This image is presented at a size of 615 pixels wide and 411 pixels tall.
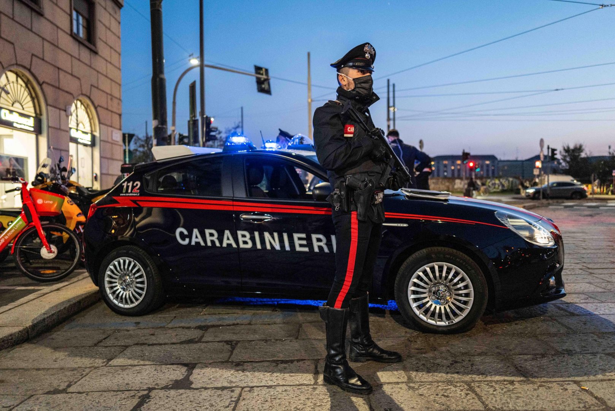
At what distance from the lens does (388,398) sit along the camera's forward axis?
286cm

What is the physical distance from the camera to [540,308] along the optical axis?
4730mm

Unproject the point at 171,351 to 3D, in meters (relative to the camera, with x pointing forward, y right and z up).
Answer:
(3.78, -0.98, -1.06)

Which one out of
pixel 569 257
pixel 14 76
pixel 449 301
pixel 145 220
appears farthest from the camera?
pixel 14 76

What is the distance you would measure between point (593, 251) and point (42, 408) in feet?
26.7

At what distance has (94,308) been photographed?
17.1ft

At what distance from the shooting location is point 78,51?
542 inches

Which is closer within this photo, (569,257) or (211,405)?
(211,405)

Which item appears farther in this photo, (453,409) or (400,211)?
(400,211)

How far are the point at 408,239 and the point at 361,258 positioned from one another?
3.32 ft

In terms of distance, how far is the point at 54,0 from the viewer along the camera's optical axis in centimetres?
1248

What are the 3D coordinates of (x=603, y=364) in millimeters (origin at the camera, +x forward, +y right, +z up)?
(3295, 1870, -999)

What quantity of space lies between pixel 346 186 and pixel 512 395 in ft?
4.83

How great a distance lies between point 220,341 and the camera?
3959 millimetres

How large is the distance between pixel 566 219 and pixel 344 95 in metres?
15.2

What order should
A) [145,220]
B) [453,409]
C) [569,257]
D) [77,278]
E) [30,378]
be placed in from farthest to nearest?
[569,257] → [77,278] → [145,220] → [30,378] → [453,409]

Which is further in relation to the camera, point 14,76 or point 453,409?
point 14,76

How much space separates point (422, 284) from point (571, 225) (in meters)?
11.8

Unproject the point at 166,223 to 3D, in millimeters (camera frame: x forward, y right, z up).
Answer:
(4617, -1249, -160)

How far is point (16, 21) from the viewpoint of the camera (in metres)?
10.8

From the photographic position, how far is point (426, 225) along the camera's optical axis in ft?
13.1

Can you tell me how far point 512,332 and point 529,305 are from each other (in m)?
0.25

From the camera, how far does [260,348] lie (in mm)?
3799
